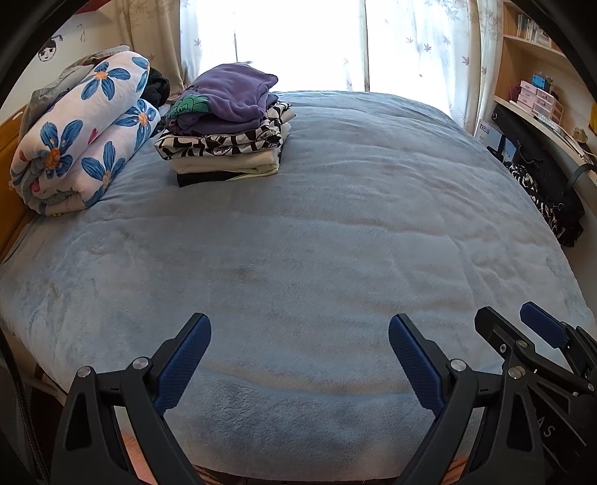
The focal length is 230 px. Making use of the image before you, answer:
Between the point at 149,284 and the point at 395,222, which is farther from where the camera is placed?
the point at 395,222

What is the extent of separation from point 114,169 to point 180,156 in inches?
14.80

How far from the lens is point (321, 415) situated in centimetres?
19.4

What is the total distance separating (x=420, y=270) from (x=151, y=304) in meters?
0.43

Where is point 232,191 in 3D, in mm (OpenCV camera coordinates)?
(-144, -138, 485)

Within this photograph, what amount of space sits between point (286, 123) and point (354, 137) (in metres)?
0.21

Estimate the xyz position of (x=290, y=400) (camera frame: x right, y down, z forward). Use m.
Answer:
(-0.008, 0.156, 0.209)

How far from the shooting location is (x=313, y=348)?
0.26 m

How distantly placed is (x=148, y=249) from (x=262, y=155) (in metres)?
0.31

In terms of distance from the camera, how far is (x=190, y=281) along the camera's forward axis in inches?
12.86

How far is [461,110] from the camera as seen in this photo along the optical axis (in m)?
0.91

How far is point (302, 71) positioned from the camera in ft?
3.40

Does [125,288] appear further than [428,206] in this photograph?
No

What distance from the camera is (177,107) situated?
37.3 cm

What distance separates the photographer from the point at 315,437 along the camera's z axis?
177 mm

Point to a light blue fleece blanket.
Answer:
(317, 231)

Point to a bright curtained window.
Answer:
[298, 37]

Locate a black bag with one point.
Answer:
(537,156)

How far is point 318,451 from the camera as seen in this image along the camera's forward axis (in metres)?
0.17

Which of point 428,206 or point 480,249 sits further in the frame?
point 428,206
